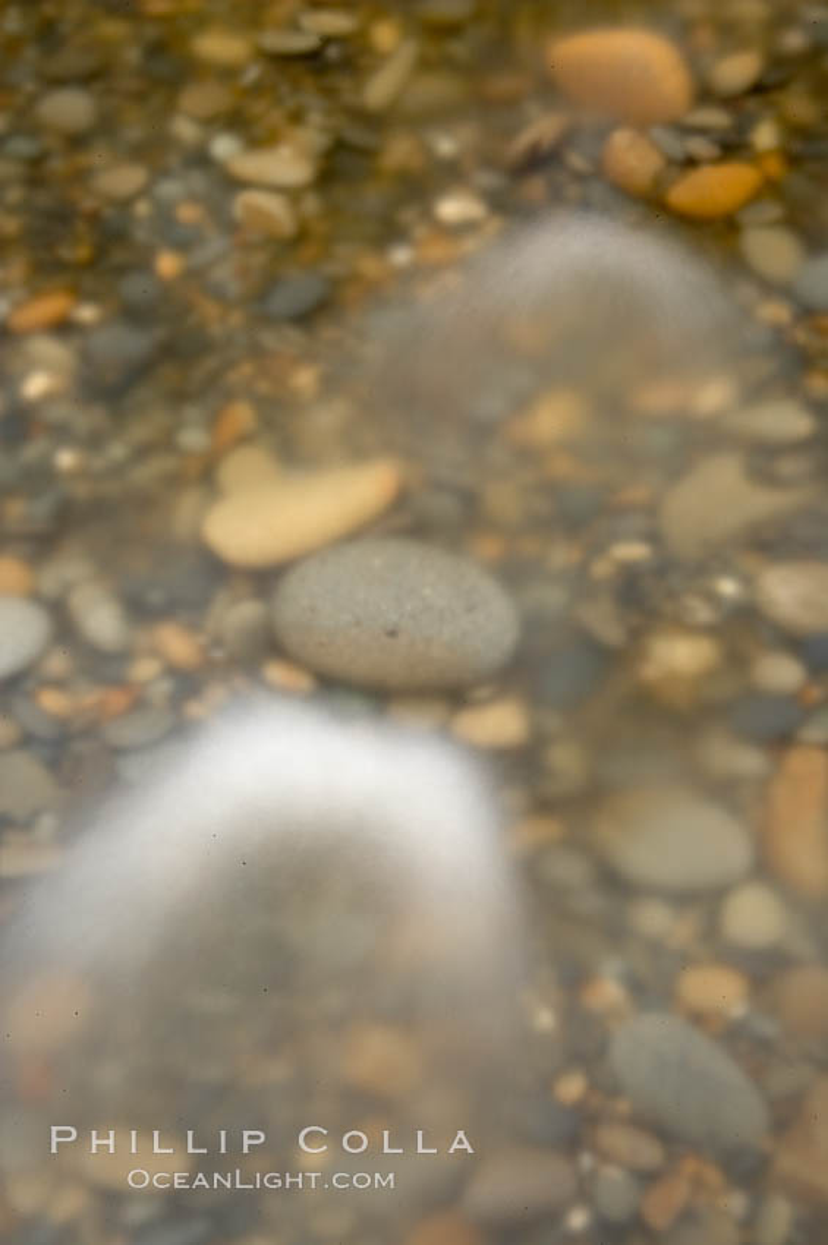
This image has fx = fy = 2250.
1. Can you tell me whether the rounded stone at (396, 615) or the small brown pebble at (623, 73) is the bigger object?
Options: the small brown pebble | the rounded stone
the rounded stone
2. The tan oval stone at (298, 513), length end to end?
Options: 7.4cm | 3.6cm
7.4cm
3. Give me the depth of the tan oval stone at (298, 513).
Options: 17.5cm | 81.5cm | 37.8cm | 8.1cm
81.5cm
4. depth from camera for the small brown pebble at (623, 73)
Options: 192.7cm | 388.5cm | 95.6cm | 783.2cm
95.6cm
